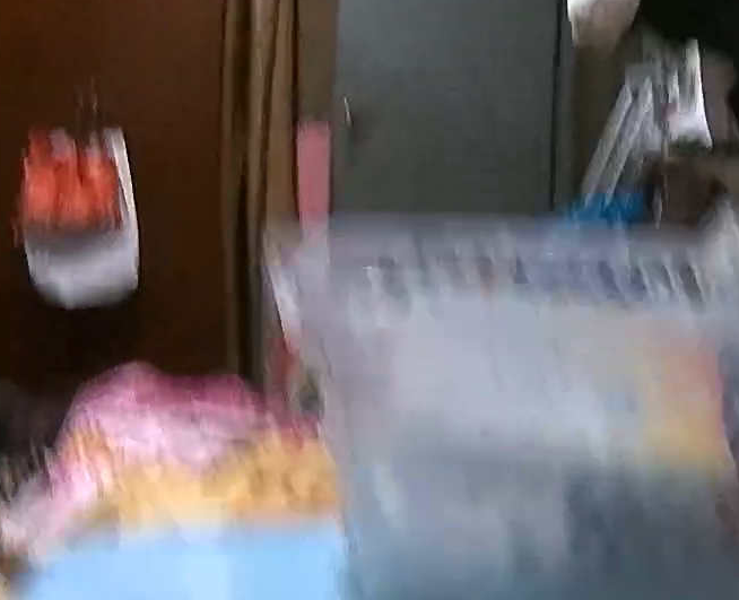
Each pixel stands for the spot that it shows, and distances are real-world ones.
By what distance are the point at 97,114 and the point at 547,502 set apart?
2.335m

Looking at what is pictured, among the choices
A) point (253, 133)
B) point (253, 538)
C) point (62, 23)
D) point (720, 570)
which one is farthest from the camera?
point (253, 133)

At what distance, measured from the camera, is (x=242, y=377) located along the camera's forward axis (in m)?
2.586

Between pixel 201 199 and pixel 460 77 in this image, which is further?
pixel 460 77

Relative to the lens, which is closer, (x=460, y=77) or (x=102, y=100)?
(x=102, y=100)

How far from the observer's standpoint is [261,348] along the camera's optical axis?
2.662 m

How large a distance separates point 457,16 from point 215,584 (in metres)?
2.649

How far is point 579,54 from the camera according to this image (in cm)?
282.4

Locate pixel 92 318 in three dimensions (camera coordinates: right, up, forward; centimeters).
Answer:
(-82.9, -2.4, 243.2)

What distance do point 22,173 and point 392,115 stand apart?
1187mm

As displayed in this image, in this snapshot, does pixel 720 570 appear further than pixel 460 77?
No

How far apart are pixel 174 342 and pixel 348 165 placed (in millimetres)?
797

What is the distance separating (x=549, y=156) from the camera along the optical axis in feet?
9.441

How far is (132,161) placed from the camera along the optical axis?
2383 millimetres

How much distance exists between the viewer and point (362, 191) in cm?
278.2

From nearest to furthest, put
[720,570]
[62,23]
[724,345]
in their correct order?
[724,345] → [720,570] → [62,23]

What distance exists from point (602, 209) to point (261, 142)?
125.9 centimetres

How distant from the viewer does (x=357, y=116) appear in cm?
274.1

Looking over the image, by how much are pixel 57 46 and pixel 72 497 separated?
1733mm

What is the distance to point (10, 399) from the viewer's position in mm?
1434

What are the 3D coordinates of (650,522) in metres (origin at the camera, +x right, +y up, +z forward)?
(0.099, -0.078, 0.280)

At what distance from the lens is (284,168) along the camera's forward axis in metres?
2.771

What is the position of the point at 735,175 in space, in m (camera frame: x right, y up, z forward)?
(0.692, 0.263, 1.531)
